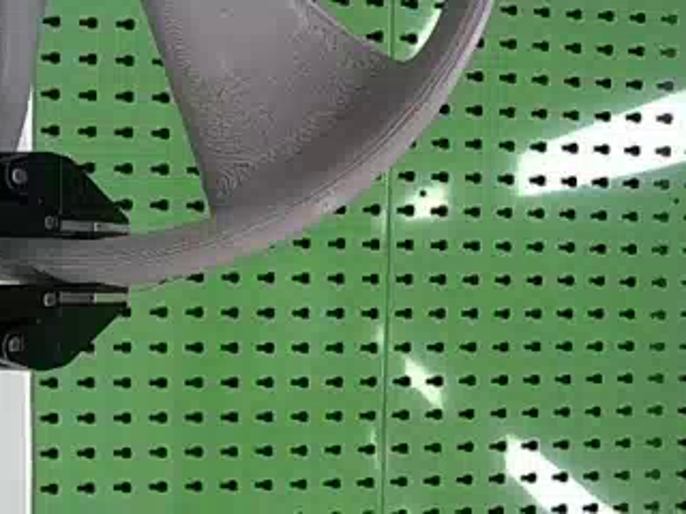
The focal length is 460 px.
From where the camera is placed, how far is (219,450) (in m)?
0.646

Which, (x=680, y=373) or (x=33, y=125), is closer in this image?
(x=33, y=125)

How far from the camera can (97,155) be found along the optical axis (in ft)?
2.023

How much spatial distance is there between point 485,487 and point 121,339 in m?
0.576

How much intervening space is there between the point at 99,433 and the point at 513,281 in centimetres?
63.4

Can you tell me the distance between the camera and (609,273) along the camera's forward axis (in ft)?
2.375

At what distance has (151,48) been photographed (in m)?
0.624

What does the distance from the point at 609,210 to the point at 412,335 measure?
0.355 m

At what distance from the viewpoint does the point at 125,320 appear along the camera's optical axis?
24.69 inches

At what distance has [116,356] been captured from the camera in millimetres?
624

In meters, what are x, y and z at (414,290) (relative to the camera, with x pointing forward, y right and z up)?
(0.682, 0.103, -0.048)

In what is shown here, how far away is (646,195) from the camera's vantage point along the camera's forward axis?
0.730 metres

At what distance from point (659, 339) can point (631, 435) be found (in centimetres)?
15.5

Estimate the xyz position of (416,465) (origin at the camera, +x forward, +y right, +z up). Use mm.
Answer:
(686, 108, -309)

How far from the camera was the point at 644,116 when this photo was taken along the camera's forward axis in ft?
2.386

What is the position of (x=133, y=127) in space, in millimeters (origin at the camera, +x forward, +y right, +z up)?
(622, -290, 180)

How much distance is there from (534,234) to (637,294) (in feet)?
0.624

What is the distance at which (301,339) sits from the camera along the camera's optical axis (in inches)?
25.94

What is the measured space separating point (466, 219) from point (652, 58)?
379 millimetres
